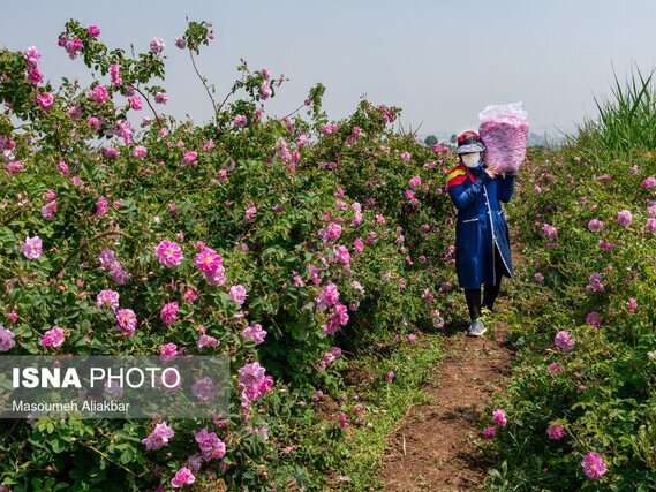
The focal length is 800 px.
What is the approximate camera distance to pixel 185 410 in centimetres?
278

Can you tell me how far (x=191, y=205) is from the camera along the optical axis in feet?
13.5

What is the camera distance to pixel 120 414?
274 cm

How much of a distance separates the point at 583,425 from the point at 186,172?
2727 mm

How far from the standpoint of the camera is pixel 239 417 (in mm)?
2932

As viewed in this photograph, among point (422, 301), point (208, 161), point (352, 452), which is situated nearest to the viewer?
point (352, 452)

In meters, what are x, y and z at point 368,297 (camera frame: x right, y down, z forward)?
(0.26, 0.33, 5.08)

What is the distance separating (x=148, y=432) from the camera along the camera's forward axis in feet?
8.83

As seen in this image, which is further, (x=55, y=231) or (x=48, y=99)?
(x=48, y=99)

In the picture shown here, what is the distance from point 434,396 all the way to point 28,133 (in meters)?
2.75

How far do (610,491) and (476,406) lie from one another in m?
1.44

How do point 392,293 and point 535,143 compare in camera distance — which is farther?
point 535,143

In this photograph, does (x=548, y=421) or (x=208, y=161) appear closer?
(x=548, y=421)

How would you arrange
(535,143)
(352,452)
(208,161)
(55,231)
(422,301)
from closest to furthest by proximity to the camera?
(55,231) → (352,452) → (208,161) → (422,301) → (535,143)

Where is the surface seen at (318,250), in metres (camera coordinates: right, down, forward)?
(-0.05, 0.02, 4.08)

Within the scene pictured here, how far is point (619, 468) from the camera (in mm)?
3027

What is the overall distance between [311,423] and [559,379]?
1.24 meters

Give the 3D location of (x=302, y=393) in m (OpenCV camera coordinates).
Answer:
(-0.13, 0.77, 4.17)

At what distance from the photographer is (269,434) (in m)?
3.42

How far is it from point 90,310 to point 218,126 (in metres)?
2.98

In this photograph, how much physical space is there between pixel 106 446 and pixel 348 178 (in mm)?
4087

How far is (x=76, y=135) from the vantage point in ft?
14.4

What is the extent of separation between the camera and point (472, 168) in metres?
5.55
